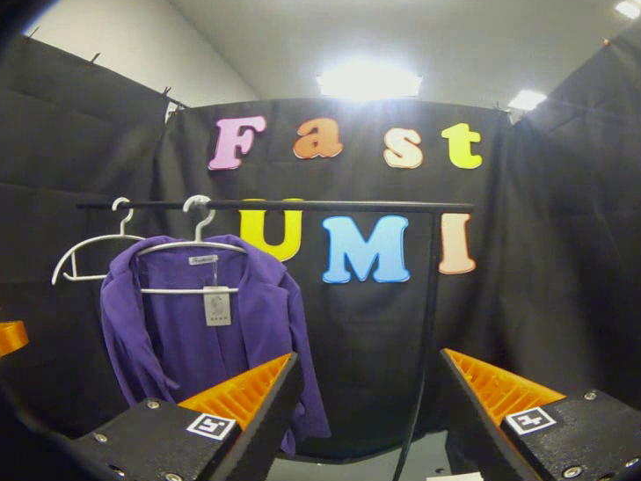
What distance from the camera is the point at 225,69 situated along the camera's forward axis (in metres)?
2.44

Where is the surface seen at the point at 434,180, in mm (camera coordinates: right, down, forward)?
(519, -312, 1181)

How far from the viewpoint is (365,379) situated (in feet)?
3.52

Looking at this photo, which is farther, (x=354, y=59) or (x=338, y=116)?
(x=354, y=59)

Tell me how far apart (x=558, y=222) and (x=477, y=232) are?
1.324 feet

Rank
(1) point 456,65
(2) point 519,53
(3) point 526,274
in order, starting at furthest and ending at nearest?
(1) point 456,65, (2) point 519,53, (3) point 526,274

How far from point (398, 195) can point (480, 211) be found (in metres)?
0.39

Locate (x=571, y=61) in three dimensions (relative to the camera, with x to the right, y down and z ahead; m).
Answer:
(2.525, -2.172, 1.422)

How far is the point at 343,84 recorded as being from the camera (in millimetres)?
3082

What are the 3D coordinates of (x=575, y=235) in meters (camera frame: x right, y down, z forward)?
(0.808, -0.007, 0.625)

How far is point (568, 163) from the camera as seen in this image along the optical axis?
651mm

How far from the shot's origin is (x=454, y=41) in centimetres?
185.4

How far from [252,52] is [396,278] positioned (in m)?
2.99

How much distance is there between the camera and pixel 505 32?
1.45 meters

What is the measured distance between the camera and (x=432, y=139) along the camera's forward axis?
1.21 m

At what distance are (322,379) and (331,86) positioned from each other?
141.44 inches

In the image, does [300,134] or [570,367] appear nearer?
[570,367]

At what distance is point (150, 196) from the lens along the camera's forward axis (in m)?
1.33

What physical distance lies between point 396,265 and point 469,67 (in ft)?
9.34

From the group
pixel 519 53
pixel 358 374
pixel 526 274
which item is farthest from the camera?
pixel 519 53

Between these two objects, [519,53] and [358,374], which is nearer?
[358,374]

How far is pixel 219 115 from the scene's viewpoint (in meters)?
1.41

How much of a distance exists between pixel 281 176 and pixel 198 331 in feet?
3.25
